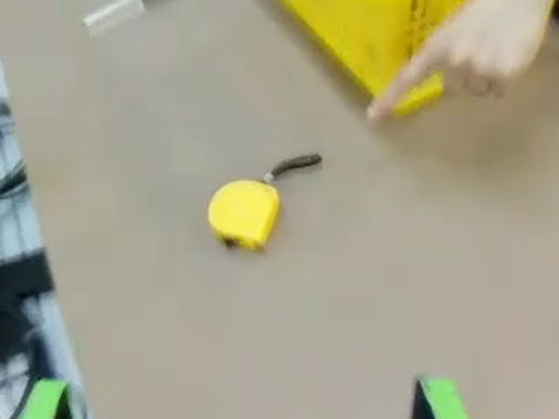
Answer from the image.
Verify: point (x=301, y=155) has smaller depth from the camera than point (x=104, y=87). Reply YES or NO. -> YES.
please estimate depth for point (x=63, y=72) -> 78.0 centimetres.
distance camera point (x=6, y=347) -> 71.5 centimetres.
Need depth of point (x=336, y=301) from the camera. -> 53.7 centimetres.
What distance separates point (x=178, y=54) from the camera? -> 76.0 centimetres.
